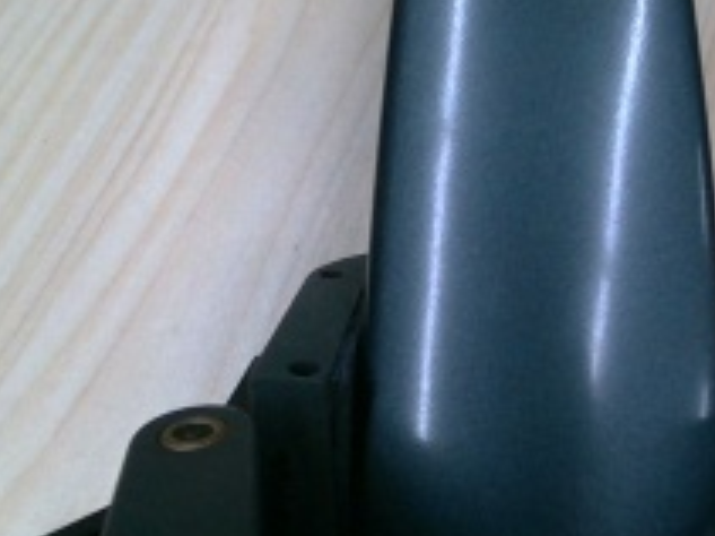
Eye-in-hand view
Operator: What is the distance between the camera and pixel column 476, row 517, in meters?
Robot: About 0.078 m
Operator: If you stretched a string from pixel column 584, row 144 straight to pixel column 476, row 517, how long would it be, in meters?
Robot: About 0.045 m
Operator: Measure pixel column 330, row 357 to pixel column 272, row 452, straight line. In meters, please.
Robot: About 0.012 m
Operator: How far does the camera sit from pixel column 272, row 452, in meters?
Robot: About 0.079 m
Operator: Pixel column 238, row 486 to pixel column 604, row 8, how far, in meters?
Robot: About 0.070 m
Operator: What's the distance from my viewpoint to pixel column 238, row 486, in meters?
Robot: About 0.068 m
